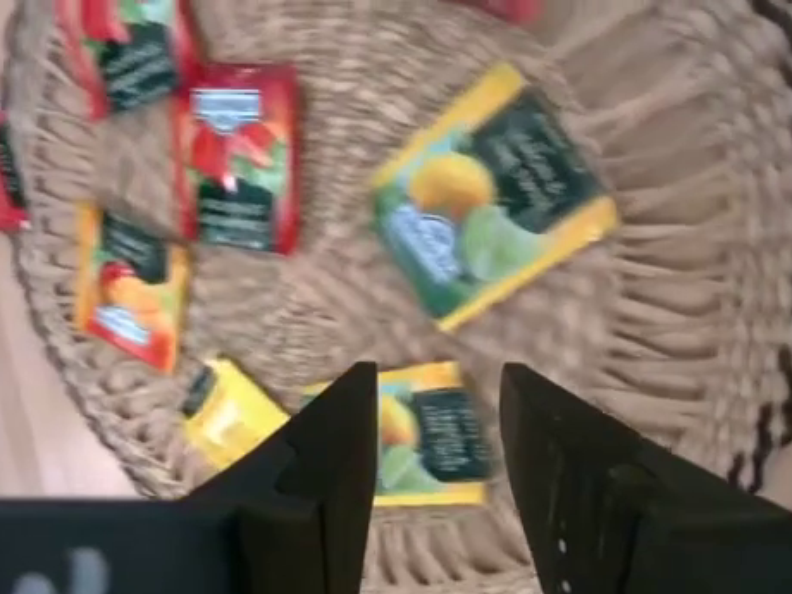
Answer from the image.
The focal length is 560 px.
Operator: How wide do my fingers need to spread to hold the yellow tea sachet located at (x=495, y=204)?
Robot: 7.5 centimetres.
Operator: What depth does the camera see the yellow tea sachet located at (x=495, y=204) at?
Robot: 19.9 centimetres.
